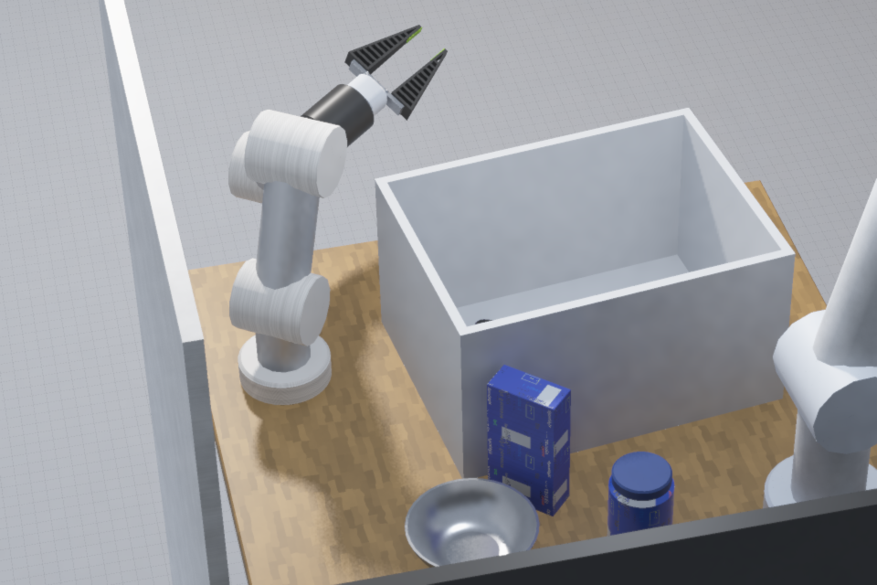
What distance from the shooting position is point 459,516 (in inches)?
113.63

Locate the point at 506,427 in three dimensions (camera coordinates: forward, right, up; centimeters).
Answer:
(285.1, 7.5, -14.9)

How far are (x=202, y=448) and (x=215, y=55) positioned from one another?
2772 millimetres

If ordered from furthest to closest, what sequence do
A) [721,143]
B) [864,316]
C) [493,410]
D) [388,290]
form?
[721,143] > [388,290] > [493,410] > [864,316]

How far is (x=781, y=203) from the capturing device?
475.8 centimetres

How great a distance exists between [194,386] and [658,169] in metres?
0.911

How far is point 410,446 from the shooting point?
2.992m

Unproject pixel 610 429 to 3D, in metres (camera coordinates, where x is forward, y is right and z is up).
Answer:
(2.975, 0.199, -0.158)

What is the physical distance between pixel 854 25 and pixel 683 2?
13.79 inches

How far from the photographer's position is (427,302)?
2.916 metres

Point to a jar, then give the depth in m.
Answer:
[639,494], 2.761 m

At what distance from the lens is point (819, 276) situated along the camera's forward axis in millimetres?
4594

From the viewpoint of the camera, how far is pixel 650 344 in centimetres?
291.1

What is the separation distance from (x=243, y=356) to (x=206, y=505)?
22.04 inches

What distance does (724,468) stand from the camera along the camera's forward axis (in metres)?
2.953

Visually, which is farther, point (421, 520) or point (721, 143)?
point (721, 143)

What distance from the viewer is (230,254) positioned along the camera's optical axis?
467.8 cm

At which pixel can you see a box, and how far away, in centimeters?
(530, 437), 284.0 centimeters

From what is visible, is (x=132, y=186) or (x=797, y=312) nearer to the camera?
(x=132, y=186)
